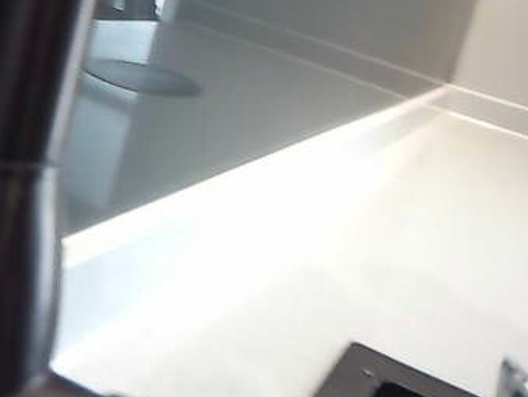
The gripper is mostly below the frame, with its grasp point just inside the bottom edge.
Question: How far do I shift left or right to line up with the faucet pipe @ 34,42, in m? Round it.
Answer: The lateral offset of the faucet pipe @ 34,42 from the gripper fingertips is 0.04 m to the left.

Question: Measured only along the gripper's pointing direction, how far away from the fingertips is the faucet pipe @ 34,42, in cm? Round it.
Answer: For the fingertips to be even with the faucet pipe @ 34,42, the arm must advance 7 cm.

